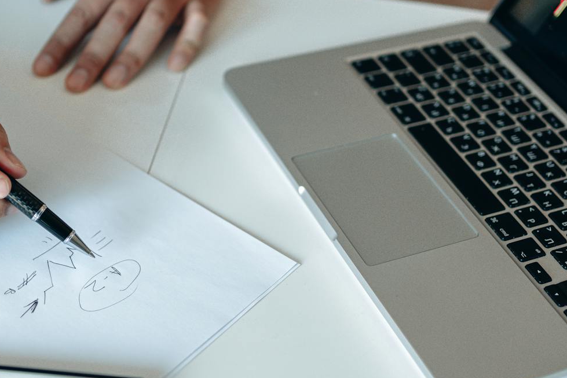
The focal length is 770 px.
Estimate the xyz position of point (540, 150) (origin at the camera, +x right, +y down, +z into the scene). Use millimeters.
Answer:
(236, -36, 736)

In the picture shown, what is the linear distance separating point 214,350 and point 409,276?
16 centimetres

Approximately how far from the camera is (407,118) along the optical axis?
29.6 inches

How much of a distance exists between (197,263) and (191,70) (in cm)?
27

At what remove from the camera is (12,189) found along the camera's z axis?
574 millimetres

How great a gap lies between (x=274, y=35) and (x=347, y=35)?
0.28ft

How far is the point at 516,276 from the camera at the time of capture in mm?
620

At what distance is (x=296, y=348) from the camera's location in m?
0.57

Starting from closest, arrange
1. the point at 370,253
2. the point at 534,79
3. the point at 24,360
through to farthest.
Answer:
the point at 24,360, the point at 370,253, the point at 534,79

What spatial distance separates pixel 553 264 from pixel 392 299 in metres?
0.14

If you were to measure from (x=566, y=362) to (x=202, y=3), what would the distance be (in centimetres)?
55

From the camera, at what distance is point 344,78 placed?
790 millimetres

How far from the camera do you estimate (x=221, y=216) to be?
661 millimetres

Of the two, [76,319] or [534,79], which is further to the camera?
[534,79]

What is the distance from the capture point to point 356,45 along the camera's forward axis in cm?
83

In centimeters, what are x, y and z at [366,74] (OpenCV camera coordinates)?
(8, -12, 79)

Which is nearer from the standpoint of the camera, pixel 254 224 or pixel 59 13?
pixel 254 224

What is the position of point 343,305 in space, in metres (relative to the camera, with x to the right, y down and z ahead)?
(0.05, 0.09, 0.61)

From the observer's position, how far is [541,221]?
67 centimetres

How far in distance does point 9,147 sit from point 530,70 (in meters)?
0.53

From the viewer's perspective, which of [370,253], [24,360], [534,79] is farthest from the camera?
[534,79]

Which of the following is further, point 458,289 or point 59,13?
point 59,13

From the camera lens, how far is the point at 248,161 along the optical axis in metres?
0.72
